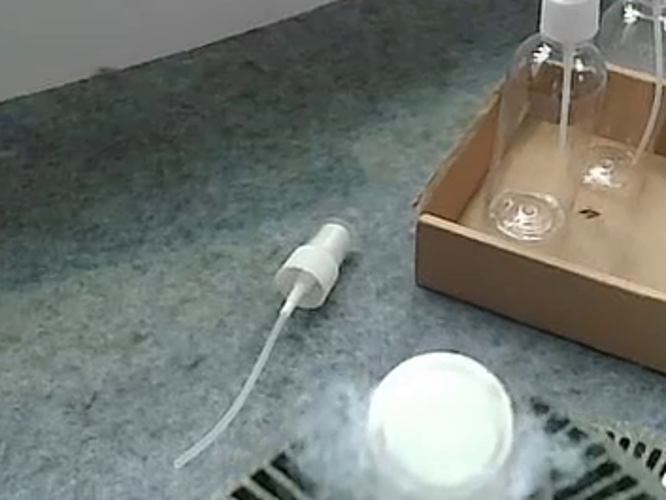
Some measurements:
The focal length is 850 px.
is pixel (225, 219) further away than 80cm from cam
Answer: No
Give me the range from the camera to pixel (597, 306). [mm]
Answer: About 317mm
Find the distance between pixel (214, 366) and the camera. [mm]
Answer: About 335mm
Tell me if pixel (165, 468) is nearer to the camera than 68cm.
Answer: Yes
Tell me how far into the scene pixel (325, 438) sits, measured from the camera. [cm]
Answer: About 11.7cm
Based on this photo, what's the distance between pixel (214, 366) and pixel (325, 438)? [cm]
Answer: About 22.4cm
